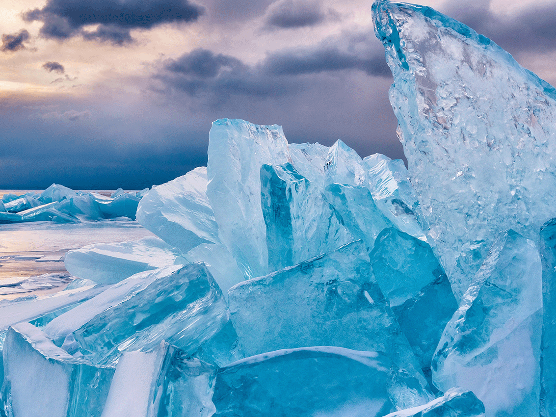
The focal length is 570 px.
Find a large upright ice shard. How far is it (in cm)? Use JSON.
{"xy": [241, 186], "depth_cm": 223.7}
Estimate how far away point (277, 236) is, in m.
1.85
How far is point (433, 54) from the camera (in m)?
1.49
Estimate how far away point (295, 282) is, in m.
1.47
